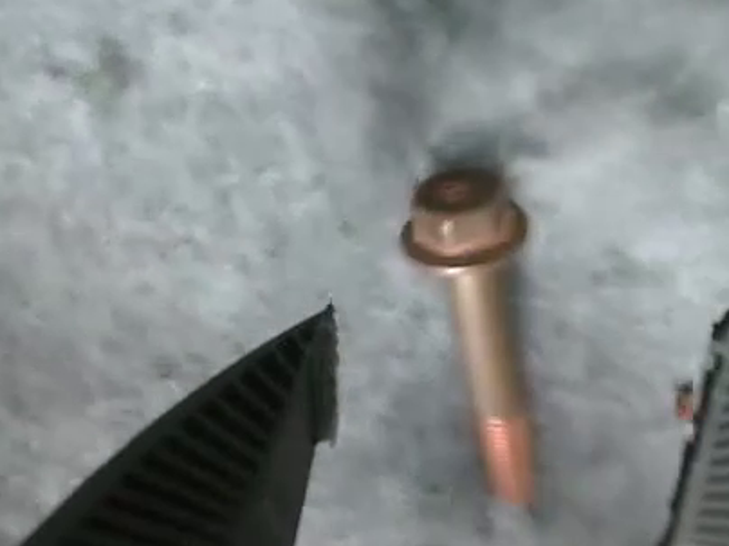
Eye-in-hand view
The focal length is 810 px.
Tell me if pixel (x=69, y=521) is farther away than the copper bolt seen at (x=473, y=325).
no
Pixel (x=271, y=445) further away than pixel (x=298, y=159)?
no
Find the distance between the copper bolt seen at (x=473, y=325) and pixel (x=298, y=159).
Roughly 1.7 in in a straight line.
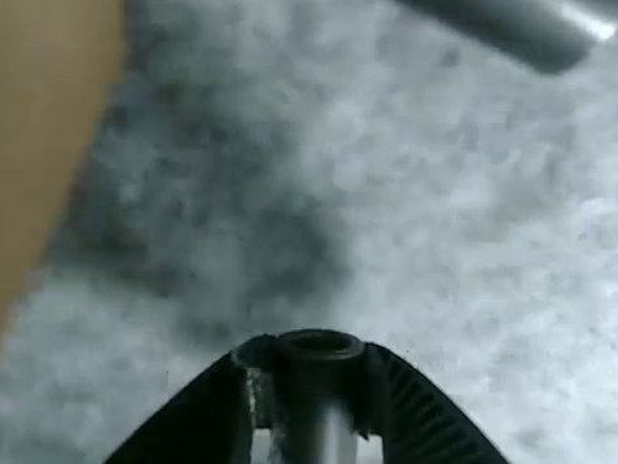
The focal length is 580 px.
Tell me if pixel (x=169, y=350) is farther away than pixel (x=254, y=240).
yes
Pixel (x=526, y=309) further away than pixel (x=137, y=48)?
yes
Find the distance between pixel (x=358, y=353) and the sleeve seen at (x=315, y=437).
Roughly 0.7 in in a straight line.
